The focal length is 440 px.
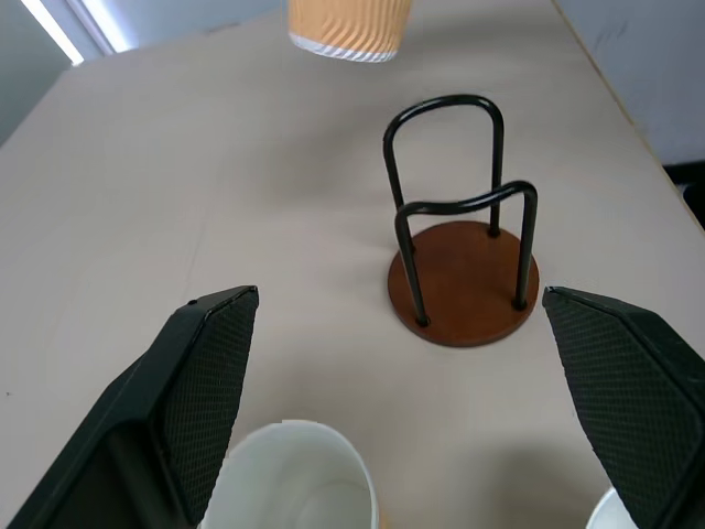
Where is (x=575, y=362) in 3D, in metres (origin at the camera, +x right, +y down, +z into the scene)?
(0.047, 0.020, 0.092)

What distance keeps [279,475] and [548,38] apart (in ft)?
1.65

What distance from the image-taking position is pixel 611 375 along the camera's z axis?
0.256 ft

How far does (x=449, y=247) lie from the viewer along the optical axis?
1.053 ft

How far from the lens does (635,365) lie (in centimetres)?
7.1

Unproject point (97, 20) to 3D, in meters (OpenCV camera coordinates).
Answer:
(-0.523, -0.504, 0.873)

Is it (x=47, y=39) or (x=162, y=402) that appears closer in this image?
(x=162, y=402)

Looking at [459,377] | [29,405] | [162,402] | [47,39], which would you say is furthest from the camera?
[47,39]

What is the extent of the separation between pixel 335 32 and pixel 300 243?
193 mm

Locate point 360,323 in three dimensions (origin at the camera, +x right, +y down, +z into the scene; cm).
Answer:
(0.5, 4.1, 31.1)

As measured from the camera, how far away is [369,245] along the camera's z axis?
35.0 cm

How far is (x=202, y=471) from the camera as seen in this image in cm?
7.2

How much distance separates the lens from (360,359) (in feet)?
0.97

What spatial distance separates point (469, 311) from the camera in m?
0.29

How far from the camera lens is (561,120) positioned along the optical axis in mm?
390

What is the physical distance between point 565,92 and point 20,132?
77.1 centimetres

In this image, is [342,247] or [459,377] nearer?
[459,377]

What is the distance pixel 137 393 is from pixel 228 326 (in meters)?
0.02

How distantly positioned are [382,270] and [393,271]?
15 millimetres

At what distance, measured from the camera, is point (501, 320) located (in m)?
0.28

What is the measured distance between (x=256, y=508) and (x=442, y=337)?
146 millimetres

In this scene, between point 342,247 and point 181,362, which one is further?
point 342,247

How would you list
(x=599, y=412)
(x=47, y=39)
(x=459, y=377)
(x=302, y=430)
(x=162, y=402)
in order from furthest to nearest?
(x=47, y=39) > (x=459, y=377) > (x=302, y=430) > (x=599, y=412) > (x=162, y=402)
